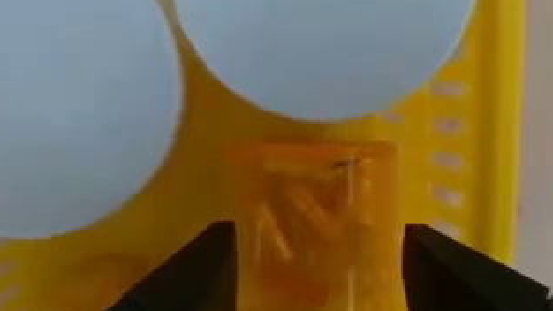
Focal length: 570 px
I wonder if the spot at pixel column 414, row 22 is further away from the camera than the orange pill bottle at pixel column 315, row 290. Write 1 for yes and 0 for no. 0
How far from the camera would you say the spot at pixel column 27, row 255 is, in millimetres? roughly 142 millimetres
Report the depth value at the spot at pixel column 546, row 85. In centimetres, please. roughly 15.7 centimetres
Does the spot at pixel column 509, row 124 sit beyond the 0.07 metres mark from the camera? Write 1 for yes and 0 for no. 1
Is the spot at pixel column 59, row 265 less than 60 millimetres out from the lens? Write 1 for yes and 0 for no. 0
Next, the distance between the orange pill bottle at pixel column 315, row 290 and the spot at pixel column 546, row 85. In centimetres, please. roughly 9.4 centimetres
